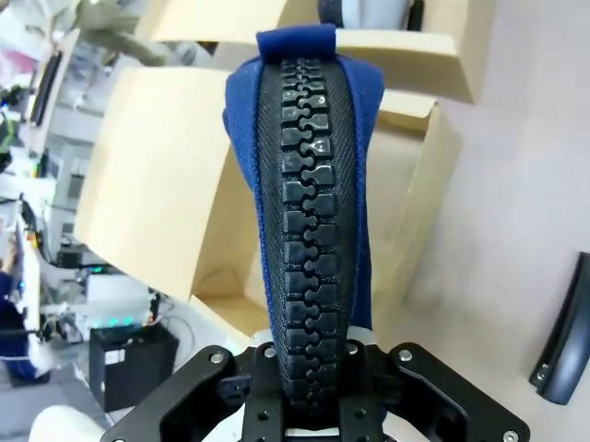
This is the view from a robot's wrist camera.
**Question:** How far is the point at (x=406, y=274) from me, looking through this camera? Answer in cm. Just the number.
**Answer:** 26.3

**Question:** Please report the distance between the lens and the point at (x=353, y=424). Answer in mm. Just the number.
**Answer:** 77

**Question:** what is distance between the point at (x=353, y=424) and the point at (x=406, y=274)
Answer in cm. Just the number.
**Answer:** 20.2

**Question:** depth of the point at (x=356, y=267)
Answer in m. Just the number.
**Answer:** 0.088

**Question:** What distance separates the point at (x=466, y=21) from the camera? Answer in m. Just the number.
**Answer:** 0.191

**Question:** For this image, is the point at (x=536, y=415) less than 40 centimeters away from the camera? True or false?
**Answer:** true

